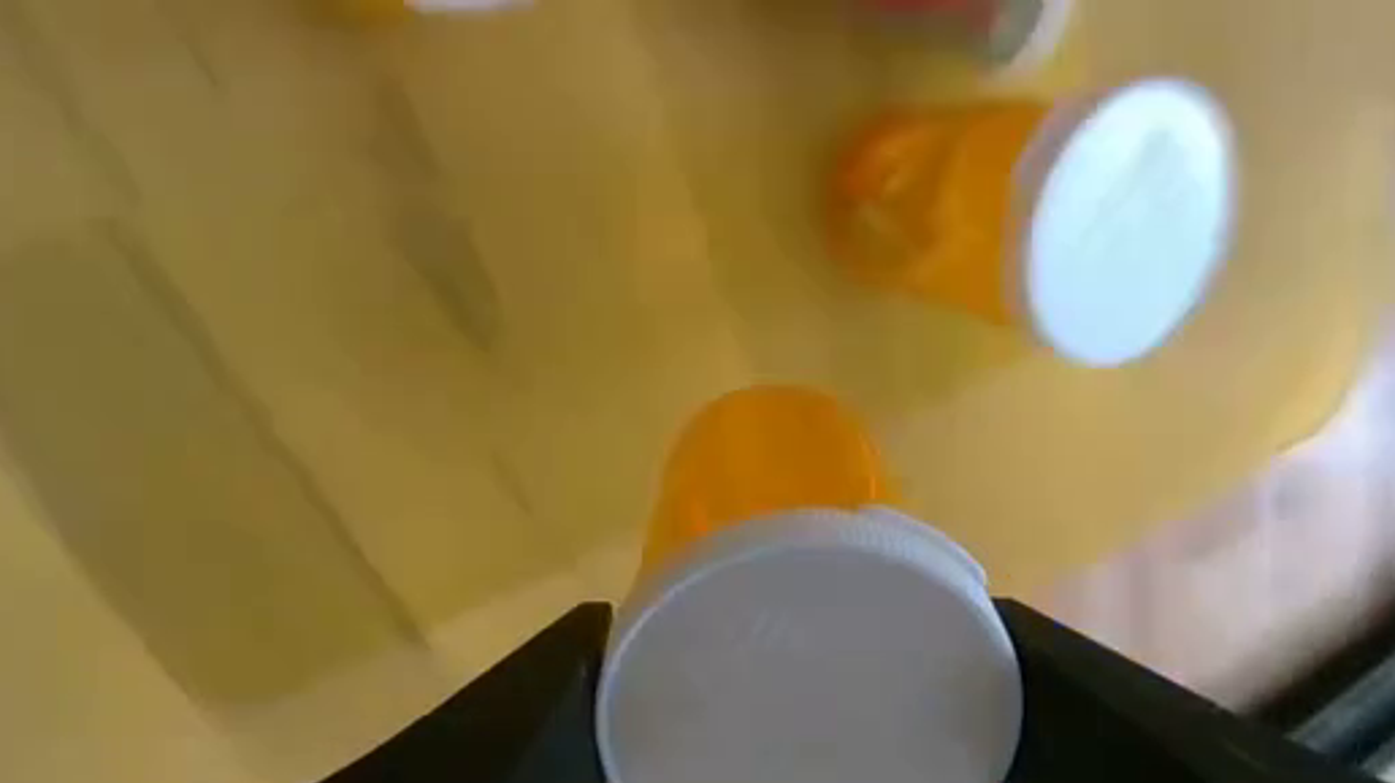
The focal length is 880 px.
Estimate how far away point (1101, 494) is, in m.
0.239
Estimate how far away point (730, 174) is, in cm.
16.8
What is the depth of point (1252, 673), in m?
0.305
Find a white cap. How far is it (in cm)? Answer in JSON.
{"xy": [808, 689], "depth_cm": 8.7}
